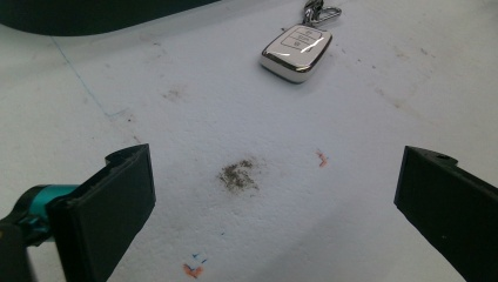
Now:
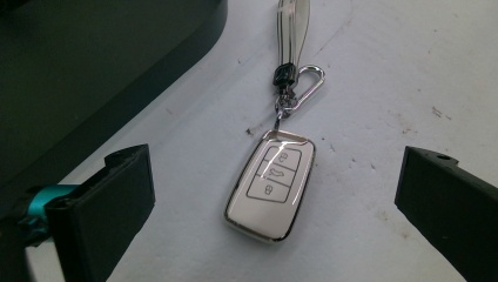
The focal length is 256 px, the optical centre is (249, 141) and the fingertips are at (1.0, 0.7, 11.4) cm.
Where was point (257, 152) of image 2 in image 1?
[290, 30]
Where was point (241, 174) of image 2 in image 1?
[277, 37]
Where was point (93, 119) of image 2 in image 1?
out of view
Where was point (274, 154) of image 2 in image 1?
[302, 30]
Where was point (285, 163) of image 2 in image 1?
[310, 35]
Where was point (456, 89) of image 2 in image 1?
[439, 44]
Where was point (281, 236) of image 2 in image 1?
[303, 67]
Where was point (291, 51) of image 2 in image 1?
out of view
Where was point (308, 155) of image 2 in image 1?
[326, 39]
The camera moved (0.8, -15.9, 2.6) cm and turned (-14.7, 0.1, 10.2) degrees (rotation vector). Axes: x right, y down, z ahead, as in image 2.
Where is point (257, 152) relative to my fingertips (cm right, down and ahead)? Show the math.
Same point in image 1: (290, 30)
Lens distortion: small
Corrected for the turn = (290, 30) rotated by (14.7, -0.1, -10.2) degrees = (266, -67)
Parallax in y = -67 - 152 = -219 px
Pixels from centre = -67 - 141 = -208 px
Depth = (focal length × move down - pixels from centre × move ahead) / parallax = (256 × (-15.9) - (-208) × 2.6) / (-219) = (-4070.4 - (-540.8)) / (-219) = -3529.6 / (-219) = 16.1 cm
Right of the camera = (x - centre x) × depth / focal length = (257 - 249) × 16.1 / 256 = 0.5 cm
Down from the camera = (y - centre y) × depth / focal length = (152 - 141) × 16.1 / 256 = 0.7 cm
From the fingertips = (right, down, depth) - fingertips = (0.5, 0.7, 16.1) - (1.0, 0.7, 11.4) = (-0.5, 0.0, 4.7) cm
Between the fingers? no
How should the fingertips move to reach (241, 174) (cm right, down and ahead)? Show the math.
Same point in image 1: (277, 37)
Lens distortion: small
Corrected for the turn = (277, 37) rotated by (14.7, -0.1, -10.2) degrees = (253, -54)
Parallax in y = -54 - 174 = -228 px
Pixels from centre = -54 - 141 = -195 px
Depth = (focal length × move down - pixels from centre × move ahead) / parallax = (256 × (-15.9) - (-195) × 2.6) / (-228) = (-4070.4 - (-507)) / (-228) = -3563.4 / (-228) = 15.6 cm
Right of the camera = (x - centre x) × depth / focal length = (241 - 249) × 15.6 / 256 = -0.5 cm
Down from the camera = (y - centre y) × depth / focal length = (174 - 141) × 15.6 / 256 = 2.0 cm
From the fingertips = (right, down, depth) - fingertips = (-0.5, 2.0, 15.6) - (1.0, 0.7, 11.4) = (-1.5, 1.3, 4.2) cm
Between the fingers? no
